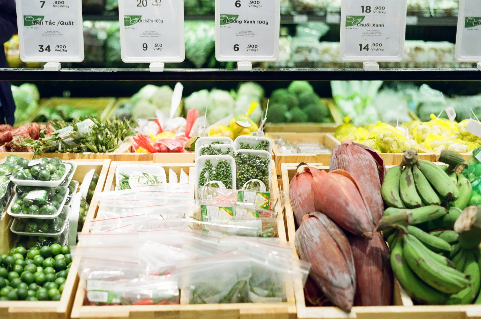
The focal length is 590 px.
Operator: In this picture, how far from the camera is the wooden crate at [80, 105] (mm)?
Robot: 2183mm
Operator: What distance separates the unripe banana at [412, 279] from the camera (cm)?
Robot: 120.5cm
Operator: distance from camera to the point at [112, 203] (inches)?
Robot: 55.9in
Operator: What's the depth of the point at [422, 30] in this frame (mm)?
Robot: 2248mm
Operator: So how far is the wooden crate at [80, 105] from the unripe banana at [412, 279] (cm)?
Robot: 142.7cm
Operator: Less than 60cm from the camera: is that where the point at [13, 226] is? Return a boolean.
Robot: false
